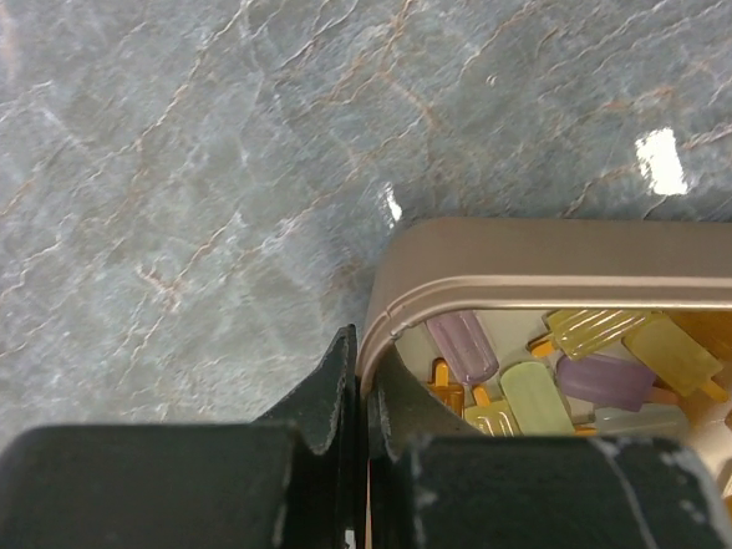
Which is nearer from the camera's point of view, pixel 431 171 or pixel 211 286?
pixel 431 171

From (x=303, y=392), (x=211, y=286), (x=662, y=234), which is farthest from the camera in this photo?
(x=211, y=286)

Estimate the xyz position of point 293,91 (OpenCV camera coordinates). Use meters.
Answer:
(-0.024, -0.059, 0.159)

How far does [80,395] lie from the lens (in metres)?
0.214

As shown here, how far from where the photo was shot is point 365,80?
0.502ft

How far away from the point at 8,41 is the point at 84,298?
0.097 meters

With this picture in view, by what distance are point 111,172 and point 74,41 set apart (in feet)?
0.148

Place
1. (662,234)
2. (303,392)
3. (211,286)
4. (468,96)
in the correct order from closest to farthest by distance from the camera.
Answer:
(303,392) < (662,234) < (468,96) < (211,286)

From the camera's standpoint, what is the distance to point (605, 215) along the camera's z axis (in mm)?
150

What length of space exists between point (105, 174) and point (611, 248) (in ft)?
0.562

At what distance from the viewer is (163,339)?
0.197m

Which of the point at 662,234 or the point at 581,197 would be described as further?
the point at 581,197

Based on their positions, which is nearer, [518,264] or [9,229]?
[518,264]

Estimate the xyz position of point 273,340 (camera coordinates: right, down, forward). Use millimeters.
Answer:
(-35, 25, 186)

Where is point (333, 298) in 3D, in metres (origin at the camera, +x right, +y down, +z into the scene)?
(-0.012, 0.009, 0.176)

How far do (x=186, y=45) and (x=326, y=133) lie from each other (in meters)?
0.055

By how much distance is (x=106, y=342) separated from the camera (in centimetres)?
20.3

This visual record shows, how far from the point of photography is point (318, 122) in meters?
0.160

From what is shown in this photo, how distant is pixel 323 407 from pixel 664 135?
12.6cm

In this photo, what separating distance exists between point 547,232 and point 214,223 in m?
0.114

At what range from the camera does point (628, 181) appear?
0.146m

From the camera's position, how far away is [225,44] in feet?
0.520

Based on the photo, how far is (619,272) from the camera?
0.094 m
